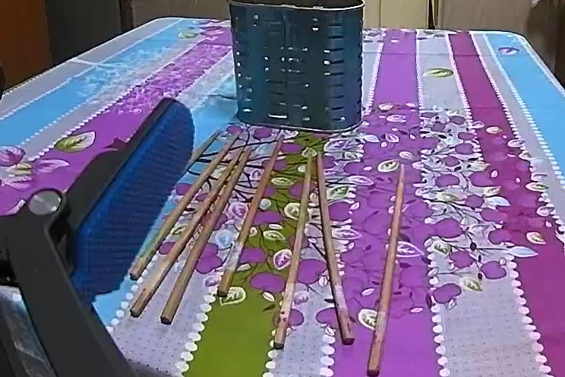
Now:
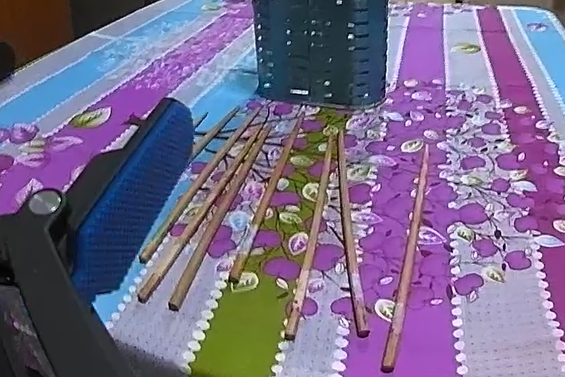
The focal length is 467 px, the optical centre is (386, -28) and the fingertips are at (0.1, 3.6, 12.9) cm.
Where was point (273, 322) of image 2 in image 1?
[262, 332]
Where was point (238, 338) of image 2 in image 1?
[229, 348]
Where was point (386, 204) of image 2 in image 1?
[365, 221]
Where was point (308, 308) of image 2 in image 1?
[295, 318]
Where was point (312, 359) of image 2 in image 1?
[300, 365]
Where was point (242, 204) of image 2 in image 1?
[227, 223]
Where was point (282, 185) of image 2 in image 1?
[264, 205]
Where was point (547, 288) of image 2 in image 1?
[522, 295]
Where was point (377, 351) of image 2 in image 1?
[362, 357]
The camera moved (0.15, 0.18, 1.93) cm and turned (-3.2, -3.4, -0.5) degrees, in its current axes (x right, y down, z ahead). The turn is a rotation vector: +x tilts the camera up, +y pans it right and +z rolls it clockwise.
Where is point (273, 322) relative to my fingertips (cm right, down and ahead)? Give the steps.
Match in image 1: (262, 332)
Lens distortion: too large to triangulate
Estimated depth ≈ 20.5 cm
Right of the camera ≈ -6.4 cm
Down from the camera ≈ 20.0 cm
From the fingertips = (right, down, depth) - fingertips = (-6.4, 20.0, 20.5) - (0.1, 3.6, 12.9) = (-6.5, 16.4, 7.6) cm
Is that point where the fingertips would close? no
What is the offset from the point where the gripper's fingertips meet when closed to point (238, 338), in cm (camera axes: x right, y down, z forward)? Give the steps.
Match in image 1: (229, 348)
Lens distortion: too large to triangulate
Estimated depth ≈ 19.0 cm
Right of the camera ≈ -8.2 cm
Down from the camera ≈ 20.4 cm
From the fingertips = (right, down, depth) - fingertips = (-8.2, 20.4, 19.0) - (0.1, 3.6, 12.9) = (-8.3, 16.8, 6.1) cm
Is that point where the fingertips would close? no
